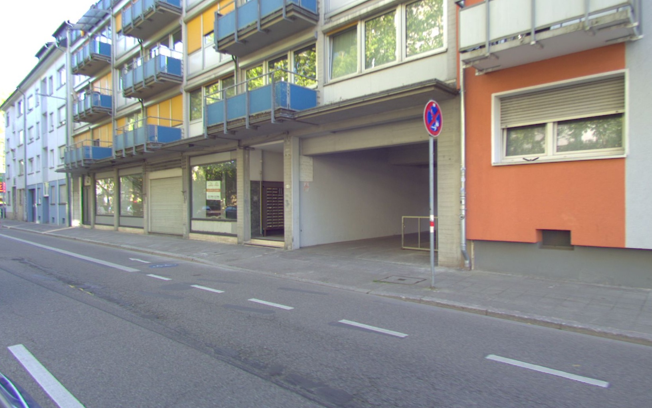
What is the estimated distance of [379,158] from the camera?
15446 millimetres

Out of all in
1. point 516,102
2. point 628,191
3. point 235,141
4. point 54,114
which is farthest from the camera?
point 54,114

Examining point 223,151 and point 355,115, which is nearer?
point 355,115

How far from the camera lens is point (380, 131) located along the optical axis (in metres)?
10.4

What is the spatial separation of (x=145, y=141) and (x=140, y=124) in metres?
4.18

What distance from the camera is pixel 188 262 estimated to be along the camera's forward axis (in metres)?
11.4

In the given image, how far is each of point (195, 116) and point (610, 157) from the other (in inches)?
565

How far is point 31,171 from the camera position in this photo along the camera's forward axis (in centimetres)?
3844

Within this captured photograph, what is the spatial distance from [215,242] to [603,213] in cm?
1246

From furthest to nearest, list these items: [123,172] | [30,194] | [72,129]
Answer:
[30,194] > [72,129] > [123,172]

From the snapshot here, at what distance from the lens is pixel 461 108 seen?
27.2ft

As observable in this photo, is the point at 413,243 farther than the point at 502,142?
Yes

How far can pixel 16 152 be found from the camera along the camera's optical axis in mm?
41770

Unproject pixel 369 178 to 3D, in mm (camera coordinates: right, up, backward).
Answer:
(1649, 944, -14965)

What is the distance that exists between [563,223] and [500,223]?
3.48 feet

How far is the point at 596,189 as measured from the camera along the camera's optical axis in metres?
6.45

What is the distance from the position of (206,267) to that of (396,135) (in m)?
5.89

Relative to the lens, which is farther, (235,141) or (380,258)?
(235,141)

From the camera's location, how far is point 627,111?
21.2 ft

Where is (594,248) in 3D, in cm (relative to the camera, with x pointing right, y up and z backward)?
(457, -74, -663)

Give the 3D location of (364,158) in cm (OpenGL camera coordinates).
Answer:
(143, 164, -1475)

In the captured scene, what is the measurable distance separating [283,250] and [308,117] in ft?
13.5

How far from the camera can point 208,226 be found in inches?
614
